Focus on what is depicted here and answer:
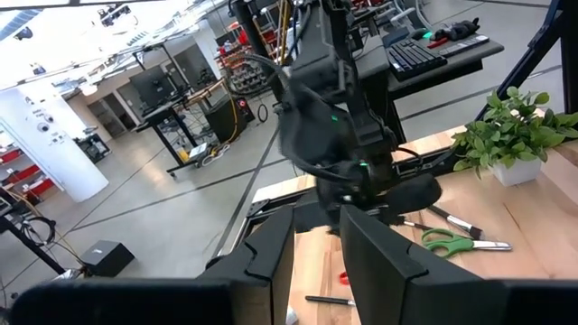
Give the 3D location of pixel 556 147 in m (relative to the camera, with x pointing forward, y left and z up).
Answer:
(0.538, -0.493, 0.033)

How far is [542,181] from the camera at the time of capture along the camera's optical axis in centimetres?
48.9

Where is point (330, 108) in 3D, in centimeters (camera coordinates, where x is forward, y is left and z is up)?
(28.3, -3.8, 5.5)

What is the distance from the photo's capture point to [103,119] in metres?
5.717

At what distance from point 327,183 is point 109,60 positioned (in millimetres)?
6314

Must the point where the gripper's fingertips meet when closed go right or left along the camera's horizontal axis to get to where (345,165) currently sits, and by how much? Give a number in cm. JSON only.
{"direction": "right", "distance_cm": 4.5}

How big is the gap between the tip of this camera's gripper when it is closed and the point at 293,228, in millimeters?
21

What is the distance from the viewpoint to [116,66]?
5.354 meters

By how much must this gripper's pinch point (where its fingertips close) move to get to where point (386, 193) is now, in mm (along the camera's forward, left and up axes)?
(205, -92, -11)

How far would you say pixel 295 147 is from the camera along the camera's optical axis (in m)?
0.282

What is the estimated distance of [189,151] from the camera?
4.822 m

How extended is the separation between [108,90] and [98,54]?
67.8 centimetres

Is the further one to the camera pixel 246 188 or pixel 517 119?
pixel 246 188

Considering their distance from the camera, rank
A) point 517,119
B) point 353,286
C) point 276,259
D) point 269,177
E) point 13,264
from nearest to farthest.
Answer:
point 276,259, point 353,286, point 517,119, point 269,177, point 13,264

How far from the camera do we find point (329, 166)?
0.964 ft

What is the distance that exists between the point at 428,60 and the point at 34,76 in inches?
242.53

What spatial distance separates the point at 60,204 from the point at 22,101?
1.997 m

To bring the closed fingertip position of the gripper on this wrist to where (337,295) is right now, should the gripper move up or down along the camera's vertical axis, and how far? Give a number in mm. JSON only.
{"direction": "down", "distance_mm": 199}

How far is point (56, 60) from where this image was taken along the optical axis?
16.118 feet

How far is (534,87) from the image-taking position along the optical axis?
2239mm

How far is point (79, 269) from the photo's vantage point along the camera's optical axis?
282.1cm

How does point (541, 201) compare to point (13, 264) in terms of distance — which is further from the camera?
point (13, 264)

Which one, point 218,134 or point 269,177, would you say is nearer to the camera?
point 269,177

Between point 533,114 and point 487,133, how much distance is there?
0.075m

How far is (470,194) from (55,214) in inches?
262.39

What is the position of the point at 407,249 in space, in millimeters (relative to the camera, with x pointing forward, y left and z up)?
(70, -28, -20)

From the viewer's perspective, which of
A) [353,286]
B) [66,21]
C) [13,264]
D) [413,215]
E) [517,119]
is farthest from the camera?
[66,21]
